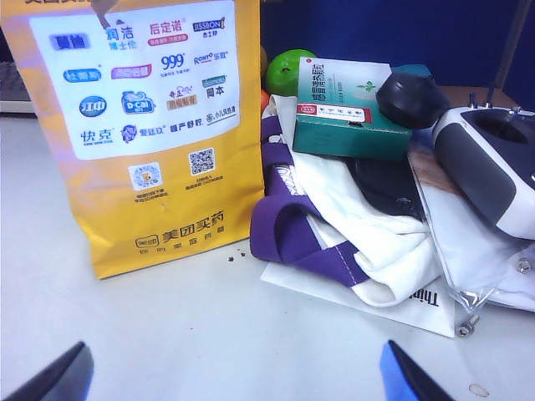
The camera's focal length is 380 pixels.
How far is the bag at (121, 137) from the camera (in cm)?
26.3
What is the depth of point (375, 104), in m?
0.376
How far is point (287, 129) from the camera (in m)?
0.399
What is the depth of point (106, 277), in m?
0.317
